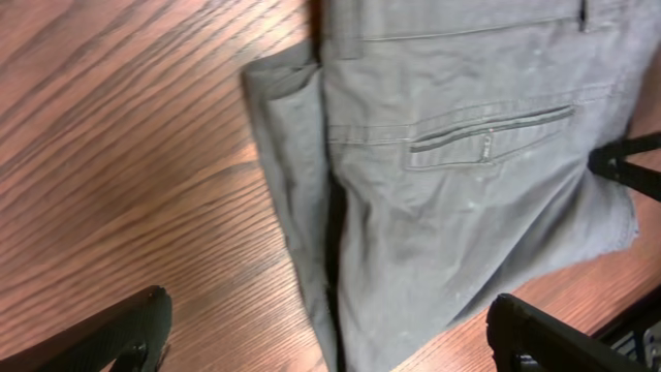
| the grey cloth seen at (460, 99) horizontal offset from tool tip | Right 89 mm. |
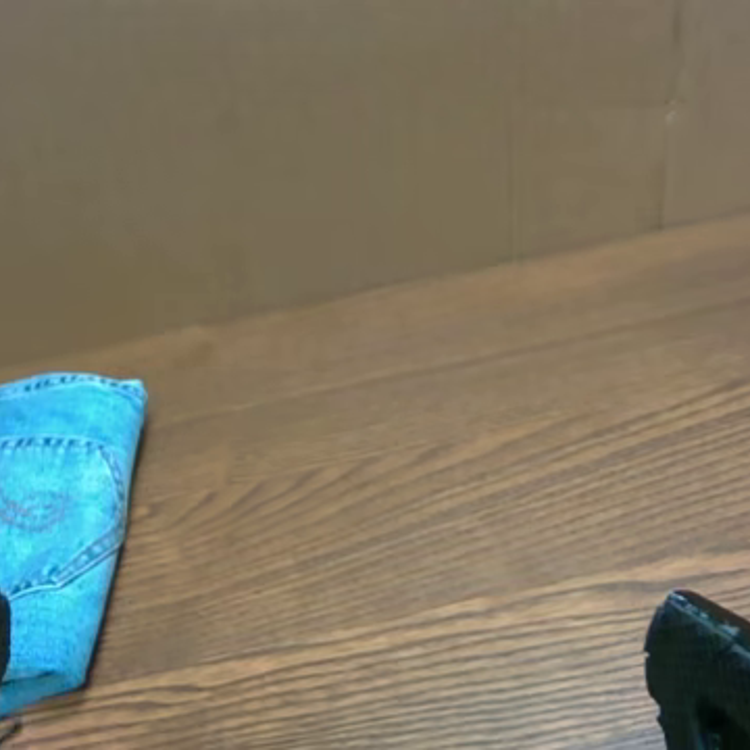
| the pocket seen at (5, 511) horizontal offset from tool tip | Left 173 mm. |
